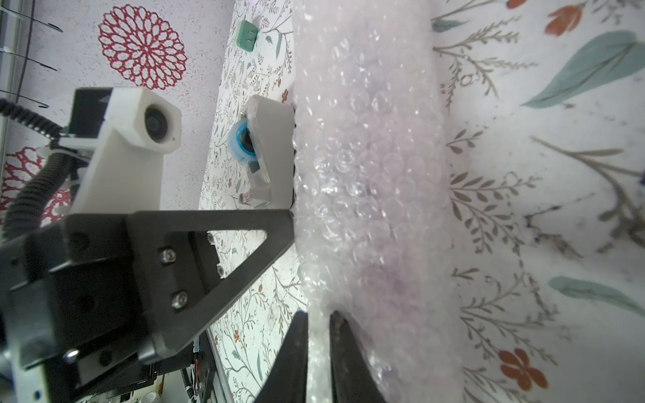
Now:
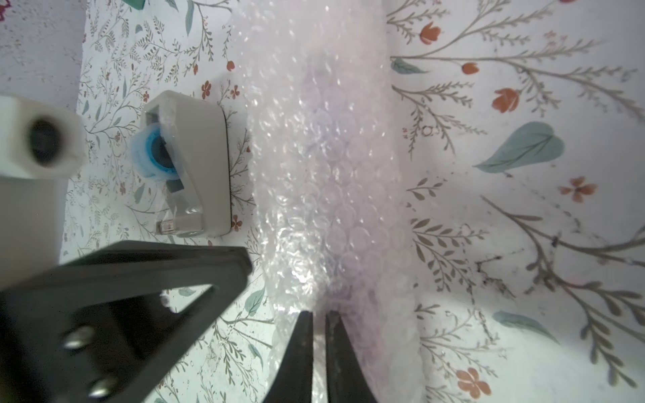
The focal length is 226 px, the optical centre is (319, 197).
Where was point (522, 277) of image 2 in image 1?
[593, 230]
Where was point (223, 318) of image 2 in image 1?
[280, 283]
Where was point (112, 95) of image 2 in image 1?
[230, 116]
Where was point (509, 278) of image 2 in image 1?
[572, 232]
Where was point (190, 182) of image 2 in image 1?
[263, 162]
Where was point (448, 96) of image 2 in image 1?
[490, 38]
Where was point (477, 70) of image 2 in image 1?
[524, 0]
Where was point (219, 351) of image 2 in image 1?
[276, 312]
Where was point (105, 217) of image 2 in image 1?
[218, 205]
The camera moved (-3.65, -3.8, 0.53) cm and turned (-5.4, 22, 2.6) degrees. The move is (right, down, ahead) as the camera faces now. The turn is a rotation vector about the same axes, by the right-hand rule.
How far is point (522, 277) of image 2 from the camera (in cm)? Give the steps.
Same point in image 1: (593, 230)
Lens distortion: small
Corrected for the turn = (593, 230) rotated by (5.4, -22, -2.6) degrees = (441, 195)
Disparity in y = 195 - 277 = -82 px
Pixels from centre = 195 - 197 = -2 px
Depth = (focal length × move down - pixels from centre × move ahead) / disparity = (226 × (-3.8) - (-2) × 0.53) / (-82) = (-858.8 - (-1.06)) / (-82) = -857.74 / (-82) = 10.5 cm
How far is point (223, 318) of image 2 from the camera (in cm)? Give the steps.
Same point in image 1: (280, 283)
Lens distortion: small, but non-square pixels can throw off triangulation
Estimated depth ≈ 21.3 cm
